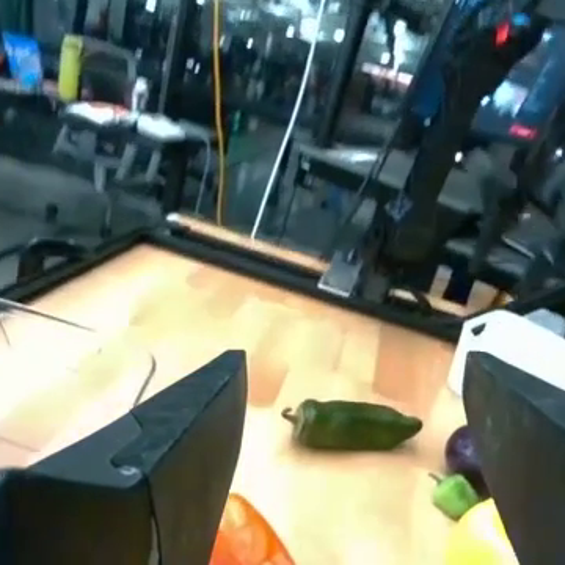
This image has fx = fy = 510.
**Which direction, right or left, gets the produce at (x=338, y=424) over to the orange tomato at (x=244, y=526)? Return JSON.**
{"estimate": "left"}

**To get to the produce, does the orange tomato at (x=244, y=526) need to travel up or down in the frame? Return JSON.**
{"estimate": "up"}

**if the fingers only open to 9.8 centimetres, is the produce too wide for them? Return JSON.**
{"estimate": false}

